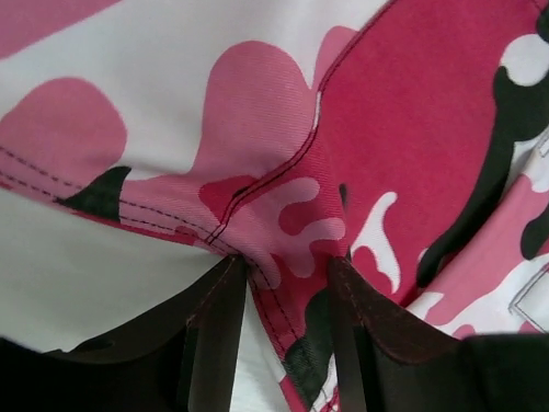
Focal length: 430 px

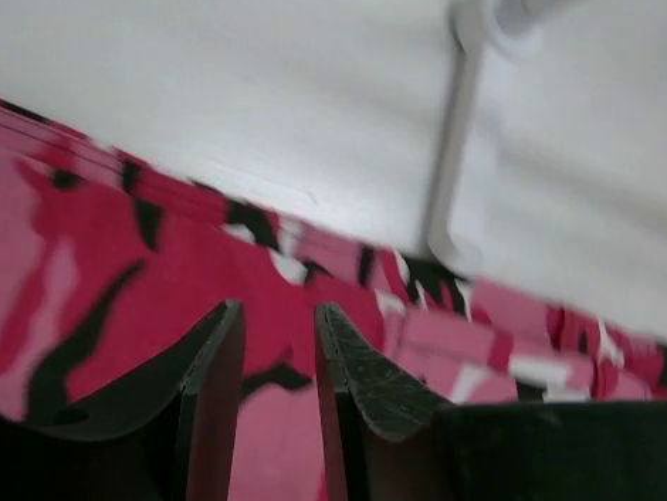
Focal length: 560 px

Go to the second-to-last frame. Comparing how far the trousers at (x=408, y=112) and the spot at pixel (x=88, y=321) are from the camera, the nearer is the spot at pixel (x=88, y=321).
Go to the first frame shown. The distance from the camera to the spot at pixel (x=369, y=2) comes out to 15.1 centimeters.
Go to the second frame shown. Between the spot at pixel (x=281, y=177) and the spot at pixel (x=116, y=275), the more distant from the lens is the spot at pixel (x=281, y=177).
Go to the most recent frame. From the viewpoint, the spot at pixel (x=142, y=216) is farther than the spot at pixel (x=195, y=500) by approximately 21.0 centimeters.
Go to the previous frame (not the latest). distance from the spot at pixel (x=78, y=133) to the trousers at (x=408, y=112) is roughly 11.6 centimeters
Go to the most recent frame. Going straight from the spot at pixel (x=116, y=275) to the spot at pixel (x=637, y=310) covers 39.0 centimeters.
